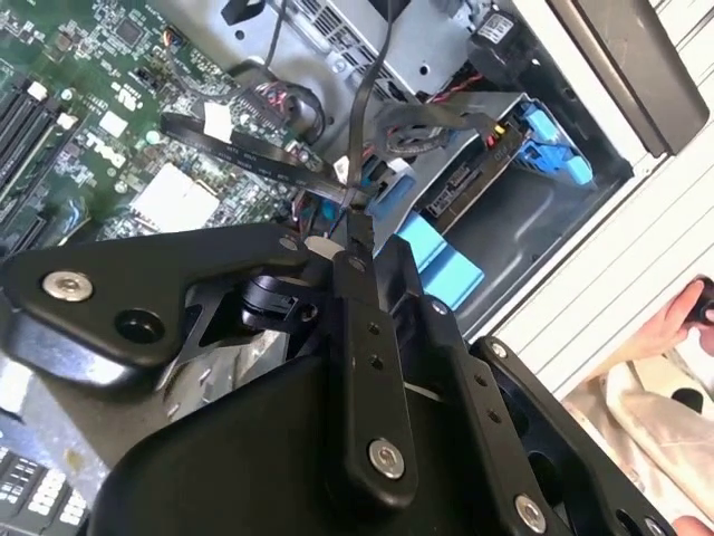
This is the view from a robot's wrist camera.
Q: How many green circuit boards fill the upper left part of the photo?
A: One
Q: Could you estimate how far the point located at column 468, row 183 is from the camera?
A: about 214 mm
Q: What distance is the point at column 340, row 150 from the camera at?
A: about 332 mm
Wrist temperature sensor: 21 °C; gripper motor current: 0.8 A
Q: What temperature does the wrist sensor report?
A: 21 °C
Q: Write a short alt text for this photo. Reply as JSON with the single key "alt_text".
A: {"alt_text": "A black robotic gripper reaching over an open computer case with a green circuit board, cables and blue plastic parts"}
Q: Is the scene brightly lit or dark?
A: Brightly lit
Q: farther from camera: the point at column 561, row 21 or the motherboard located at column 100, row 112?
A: the motherboard located at column 100, row 112
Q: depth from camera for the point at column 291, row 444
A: about 67 mm
